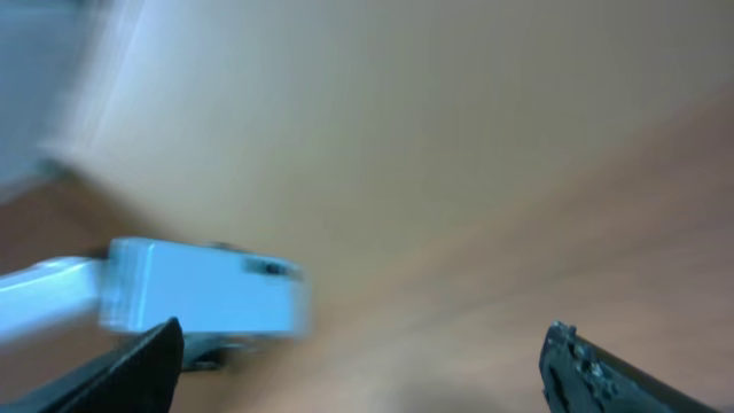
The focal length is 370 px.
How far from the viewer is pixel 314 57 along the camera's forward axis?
53.1cm

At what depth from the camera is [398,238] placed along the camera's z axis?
0.653 metres

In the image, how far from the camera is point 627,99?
43.7 centimetres

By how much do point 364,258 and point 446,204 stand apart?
7.99 inches

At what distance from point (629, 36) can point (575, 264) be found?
0.267 m

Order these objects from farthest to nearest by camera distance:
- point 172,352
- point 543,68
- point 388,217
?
point 388,217
point 543,68
point 172,352

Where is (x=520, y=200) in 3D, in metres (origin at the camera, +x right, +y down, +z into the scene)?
(0.209, -0.007, 0.495)

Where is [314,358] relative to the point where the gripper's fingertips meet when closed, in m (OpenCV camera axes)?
(-0.071, 0.191, 0.454)

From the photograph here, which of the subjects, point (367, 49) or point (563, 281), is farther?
point (367, 49)

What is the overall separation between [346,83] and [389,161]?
132 mm

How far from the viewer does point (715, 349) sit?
0.727 feet

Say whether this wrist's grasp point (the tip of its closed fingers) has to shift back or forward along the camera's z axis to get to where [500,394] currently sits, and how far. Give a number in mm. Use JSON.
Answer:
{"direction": "forward", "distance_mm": 202}

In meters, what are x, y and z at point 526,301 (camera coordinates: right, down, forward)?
(0.155, 0.091, 0.352)

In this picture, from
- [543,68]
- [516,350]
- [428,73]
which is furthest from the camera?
[428,73]

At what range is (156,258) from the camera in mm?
288

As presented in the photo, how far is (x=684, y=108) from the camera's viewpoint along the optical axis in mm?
407

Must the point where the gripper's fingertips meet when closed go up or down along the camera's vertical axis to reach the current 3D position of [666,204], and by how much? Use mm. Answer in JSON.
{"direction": "up", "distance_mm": 36}

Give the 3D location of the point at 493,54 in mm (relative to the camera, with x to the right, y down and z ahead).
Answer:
(160, -186, 455)

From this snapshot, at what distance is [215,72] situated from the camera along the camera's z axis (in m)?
0.600

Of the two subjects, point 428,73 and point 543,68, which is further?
point 428,73

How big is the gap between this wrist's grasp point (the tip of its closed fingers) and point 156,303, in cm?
24.2

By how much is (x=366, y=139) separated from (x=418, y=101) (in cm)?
10.1

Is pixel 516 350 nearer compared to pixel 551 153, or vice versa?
pixel 516 350

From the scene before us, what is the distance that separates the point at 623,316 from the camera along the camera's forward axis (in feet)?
0.904

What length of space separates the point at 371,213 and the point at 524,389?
395mm

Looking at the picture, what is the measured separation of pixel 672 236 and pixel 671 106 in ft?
0.711

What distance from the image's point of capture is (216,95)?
0.624m
